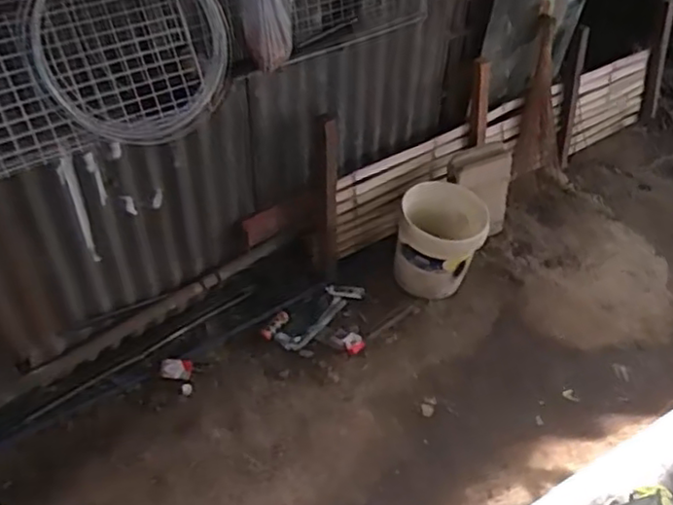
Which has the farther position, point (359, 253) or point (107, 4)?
point (359, 253)

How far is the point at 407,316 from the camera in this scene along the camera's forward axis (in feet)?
7.411

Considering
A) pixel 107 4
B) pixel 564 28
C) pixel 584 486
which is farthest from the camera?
pixel 564 28

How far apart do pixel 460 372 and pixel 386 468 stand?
0.407m

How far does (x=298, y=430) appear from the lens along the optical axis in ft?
6.468

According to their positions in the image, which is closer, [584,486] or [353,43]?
[584,486]

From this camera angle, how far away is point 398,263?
2266 mm

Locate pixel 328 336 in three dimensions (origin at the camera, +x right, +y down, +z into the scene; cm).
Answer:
(-2.4, 27.7, 222.6)

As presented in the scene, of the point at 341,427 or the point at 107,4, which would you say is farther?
the point at 341,427

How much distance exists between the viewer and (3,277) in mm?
1768

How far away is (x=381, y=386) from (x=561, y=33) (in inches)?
62.82

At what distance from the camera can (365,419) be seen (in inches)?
78.48

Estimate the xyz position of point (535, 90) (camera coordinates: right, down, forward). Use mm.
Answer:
(822, -669, 2707)

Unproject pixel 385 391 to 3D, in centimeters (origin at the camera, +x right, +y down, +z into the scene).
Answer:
(15.4, 42.9, 205.9)

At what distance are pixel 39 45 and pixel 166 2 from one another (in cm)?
29.2

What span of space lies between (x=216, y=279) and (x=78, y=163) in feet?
1.962

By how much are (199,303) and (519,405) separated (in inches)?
41.73

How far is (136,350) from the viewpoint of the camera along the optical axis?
216.8 cm

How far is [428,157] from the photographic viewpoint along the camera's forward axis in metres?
2.439

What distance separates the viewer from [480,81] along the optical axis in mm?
2449

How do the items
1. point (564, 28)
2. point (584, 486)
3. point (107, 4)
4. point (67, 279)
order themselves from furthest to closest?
point (564, 28)
point (67, 279)
point (107, 4)
point (584, 486)

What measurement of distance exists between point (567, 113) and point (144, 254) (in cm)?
180.5

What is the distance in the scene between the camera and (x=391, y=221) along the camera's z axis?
2.464 m
